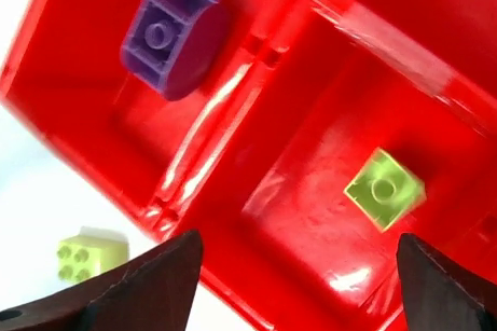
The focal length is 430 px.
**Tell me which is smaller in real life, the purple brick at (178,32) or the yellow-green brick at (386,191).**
yellow-green brick

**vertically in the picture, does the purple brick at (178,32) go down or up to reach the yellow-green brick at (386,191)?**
down

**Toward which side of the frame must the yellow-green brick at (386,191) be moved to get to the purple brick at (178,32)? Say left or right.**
left

